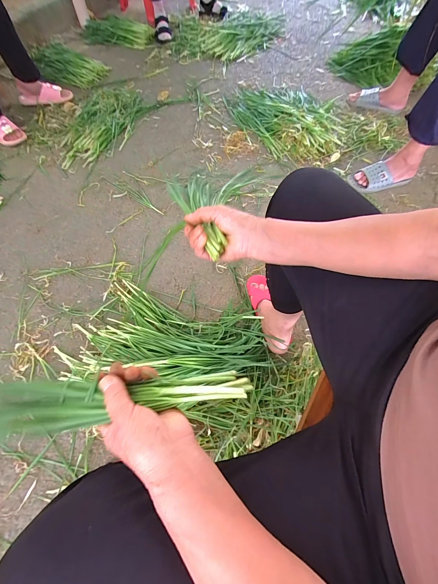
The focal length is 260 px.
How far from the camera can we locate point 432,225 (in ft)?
0.96

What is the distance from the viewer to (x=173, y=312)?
2.583 feet

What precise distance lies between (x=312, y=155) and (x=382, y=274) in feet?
2.93

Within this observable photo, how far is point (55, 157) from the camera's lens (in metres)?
1.04

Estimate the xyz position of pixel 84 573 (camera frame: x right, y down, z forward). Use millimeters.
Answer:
(-97, 204, 189)

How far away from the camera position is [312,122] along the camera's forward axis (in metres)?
1.03

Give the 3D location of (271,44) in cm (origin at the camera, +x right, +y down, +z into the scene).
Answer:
(24.3, -114.6, 121.0)

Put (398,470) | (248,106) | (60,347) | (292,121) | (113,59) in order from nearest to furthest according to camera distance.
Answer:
(398,470) → (60,347) → (292,121) → (248,106) → (113,59)

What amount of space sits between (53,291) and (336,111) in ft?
4.26

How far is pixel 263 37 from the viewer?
46.99 inches

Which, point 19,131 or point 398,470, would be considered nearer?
point 398,470

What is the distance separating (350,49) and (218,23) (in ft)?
2.05

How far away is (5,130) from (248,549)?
146.7 cm

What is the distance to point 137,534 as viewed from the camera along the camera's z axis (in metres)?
0.20

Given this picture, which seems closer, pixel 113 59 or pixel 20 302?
pixel 20 302

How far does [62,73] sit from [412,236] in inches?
63.75

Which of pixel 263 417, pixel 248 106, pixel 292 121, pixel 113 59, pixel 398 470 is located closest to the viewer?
pixel 398 470

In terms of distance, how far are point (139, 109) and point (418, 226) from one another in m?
1.27

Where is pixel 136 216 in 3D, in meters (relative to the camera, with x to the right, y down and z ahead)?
(-0.303, -0.276, 0.954)

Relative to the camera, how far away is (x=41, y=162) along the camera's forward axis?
1032mm

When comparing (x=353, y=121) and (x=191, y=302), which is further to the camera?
(x=353, y=121)

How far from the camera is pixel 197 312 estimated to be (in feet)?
2.60

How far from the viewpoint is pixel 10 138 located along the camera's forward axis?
104.7 centimetres
